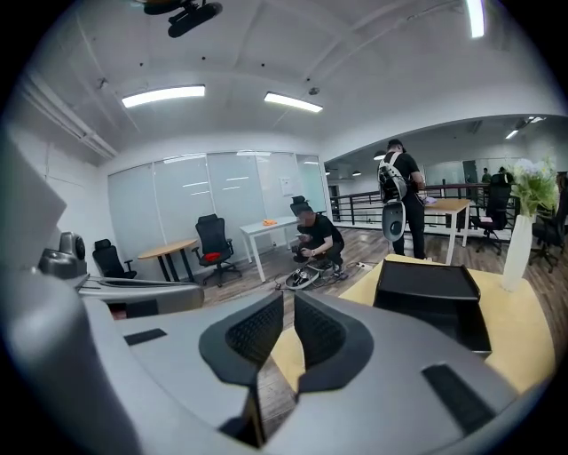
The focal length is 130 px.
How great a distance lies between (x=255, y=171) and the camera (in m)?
2.708

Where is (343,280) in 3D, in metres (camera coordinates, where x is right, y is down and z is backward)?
(0.612, 0.591, -1.434)

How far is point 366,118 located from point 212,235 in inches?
152.40

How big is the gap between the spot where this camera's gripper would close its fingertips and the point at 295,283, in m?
1.524

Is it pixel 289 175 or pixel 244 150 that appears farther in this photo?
pixel 289 175

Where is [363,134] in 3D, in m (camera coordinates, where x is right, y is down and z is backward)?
(1.647, -2.125, -2.469)

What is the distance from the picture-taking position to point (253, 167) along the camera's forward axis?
105.58 inches

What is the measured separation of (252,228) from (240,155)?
176.3 cm

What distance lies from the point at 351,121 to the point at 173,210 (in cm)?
421.2

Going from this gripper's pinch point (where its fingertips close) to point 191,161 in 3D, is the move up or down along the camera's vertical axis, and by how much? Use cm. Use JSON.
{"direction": "up", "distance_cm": 131.7}

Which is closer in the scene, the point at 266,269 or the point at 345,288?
the point at 345,288

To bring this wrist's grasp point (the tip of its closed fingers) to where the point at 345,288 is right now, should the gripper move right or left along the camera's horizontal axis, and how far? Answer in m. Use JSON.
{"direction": "right", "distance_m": 0.584}

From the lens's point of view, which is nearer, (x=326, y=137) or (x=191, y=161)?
(x=191, y=161)

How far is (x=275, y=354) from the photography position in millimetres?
203

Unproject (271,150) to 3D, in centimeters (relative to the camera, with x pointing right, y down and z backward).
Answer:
(-44.5, -181.0, -285.9)

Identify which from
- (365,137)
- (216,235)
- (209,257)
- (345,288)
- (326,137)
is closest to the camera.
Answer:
(345,288)

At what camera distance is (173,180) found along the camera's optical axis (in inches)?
75.34

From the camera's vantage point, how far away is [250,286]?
1641 millimetres

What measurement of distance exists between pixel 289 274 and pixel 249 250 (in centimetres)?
123.5

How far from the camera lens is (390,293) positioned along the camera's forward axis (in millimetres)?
213

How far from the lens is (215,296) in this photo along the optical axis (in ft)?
4.873

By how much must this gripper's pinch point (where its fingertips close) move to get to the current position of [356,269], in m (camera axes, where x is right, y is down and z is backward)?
(0.843, 0.466, -1.472)

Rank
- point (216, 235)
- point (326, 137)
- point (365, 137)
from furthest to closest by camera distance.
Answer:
point (326, 137) → point (365, 137) → point (216, 235)

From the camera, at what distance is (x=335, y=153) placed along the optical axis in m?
3.269

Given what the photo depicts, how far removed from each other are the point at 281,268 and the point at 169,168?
268.3 cm

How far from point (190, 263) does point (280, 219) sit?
6.053ft

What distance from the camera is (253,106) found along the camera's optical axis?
2321 mm
